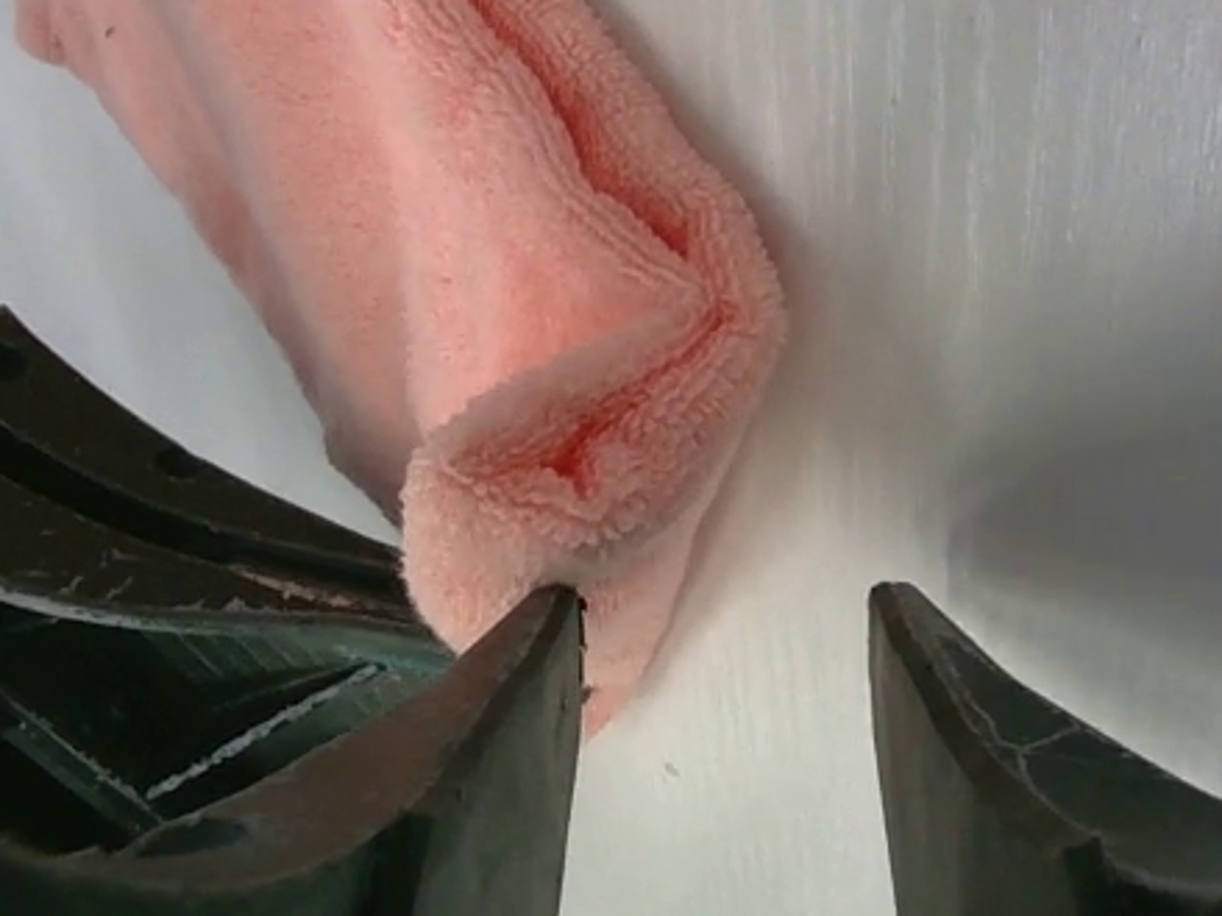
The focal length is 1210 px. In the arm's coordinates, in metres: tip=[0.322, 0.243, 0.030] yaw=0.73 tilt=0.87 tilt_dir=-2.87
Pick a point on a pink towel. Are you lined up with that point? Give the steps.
Pink towel: at (360, 73)
Spot straight below the gripper: (850, 531)
Gap right in the picture ≈ -0.092 m
Gap up in the picture ≈ 0.047 m
Picture right, in the arm's axes = (cos(yaw), sin(yaw)) = (cos(0.73), sin(0.73)) = (0.745, 0.667)
Picture up, in the arm's axes = (-sin(yaw), cos(yaw)) = (-0.667, 0.745)
Move = gap right × picture right + gap up × picture up = -0.092 × (0.745, 0.667) + 0.047 × (-0.667, 0.745) = (-0.100, -0.026) m
New position = tip + move = (0.322, 0.243) + (-0.100, -0.026) = (0.222, 0.217) m
Distance to move = √((-0.100)² + (-0.026)²) = 0.103 m
Lined up (within 0.02 m)? 0.103 ≥ 0.02, so no
